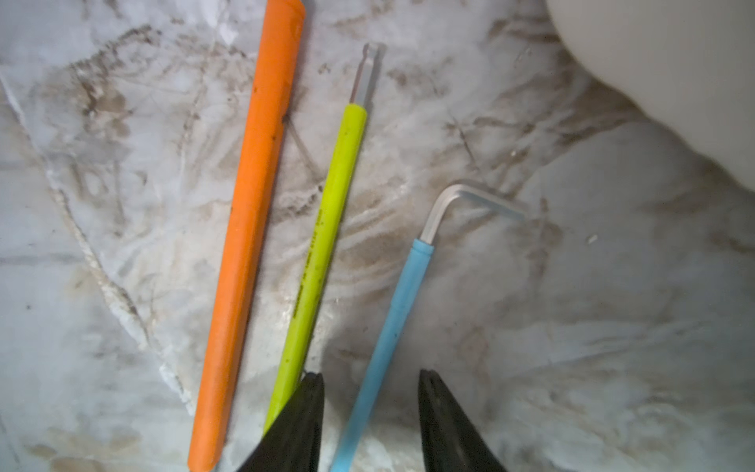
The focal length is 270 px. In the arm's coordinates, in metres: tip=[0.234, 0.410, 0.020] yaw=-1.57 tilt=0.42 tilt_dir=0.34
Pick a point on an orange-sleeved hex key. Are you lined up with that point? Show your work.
Orange-sleeved hex key: pixel (255, 189)
Going straight down, the gripper lands at: (373, 385)
Offset right in the image: about -0.039 m
Offset up in the image: about 0.065 m
Image right, in the arm's axes = (cos(yaw), sin(yaw)) = (cos(-1.57), sin(-1.57)) = (0.001, -1.000)
Image up, in the arm's axes = (-sin(yaw), cos(yaw)) = (1.000, 0.001)
Move = offset right * image right + offset up * image up = -0.039 * (0.001, -1.000) + 0.065 * (1.000, 0.001) = (0.065, 0.039) m
Goal = tip + move = (0.234, 0.410) + (0.065, 0.039) = (0.299, 0.449) m
Length of the move = sqrt(0.065^2 + 0.039^2) = 0.076 m
Lined up (within 0.02 m)? 0.076 >= 0.02, so no
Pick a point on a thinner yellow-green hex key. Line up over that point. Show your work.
Thinner yellow-green hex key: pixel (355, 113)
Going straight down, the gripper lands at: (373, 385)
Offset right in the image: about -0.006 m
Offset up in the image: about 0.087 m
Image right, in the arm's axes = (cos(yaw), sin(yaw)) = (cos(-1.57), sin(-1.57)) = (0.001, -1.000)
Image up, in the arm's axes = (-sin(yaw), cos(yaw)) = (1.000, 0.001)
Move = offset right * image right + offset up * image up = -0.006 * (0.001, -1.000) + 0.087 * (1.000, 0.001) = (0.087, 0.006) m
Goal = tip + move = (0.234, 0.410) + (0.087, 0.006) = (0.321, 0.416) m
Length of the move = sqrt(0.087^2 + 0.006^2) = 0.087 m
Lined up before moving (within 0.02 m)? 0.087 >= 0.02, so no
